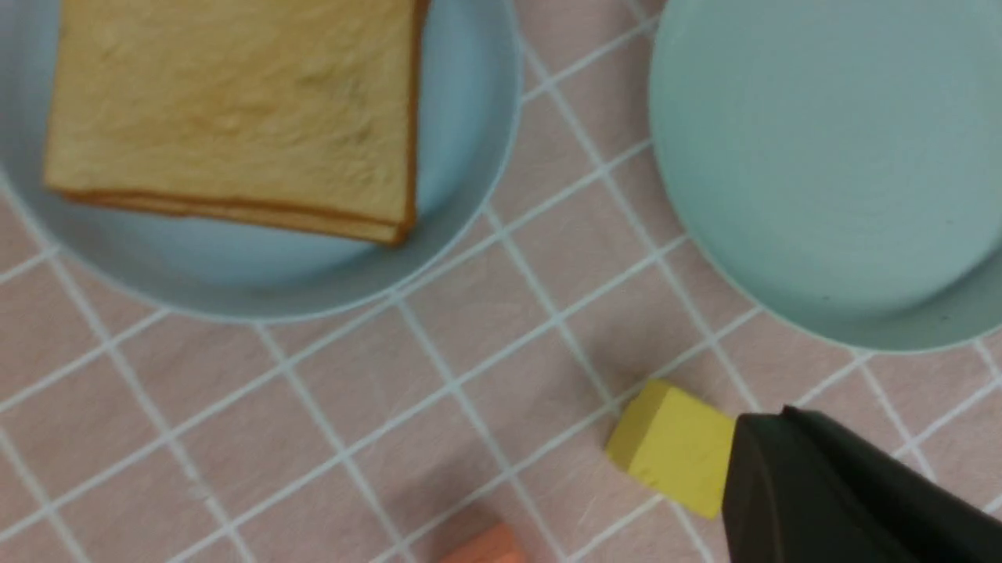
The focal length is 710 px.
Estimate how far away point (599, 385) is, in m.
0.290
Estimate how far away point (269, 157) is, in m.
0.245
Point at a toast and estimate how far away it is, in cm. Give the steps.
Position in the image: (235, 102)
Opposite edges: (53, 96), (416, 119)
Size in the image = sqrt((416 - 53)^2 + (119 - 96)^2) = 364 px
Actual size ≈ 12.2 cm
Distance = focal length * actual size / size in the image = 710 * 12.2 / 364 = 23.8 cm
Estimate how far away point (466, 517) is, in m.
0.276
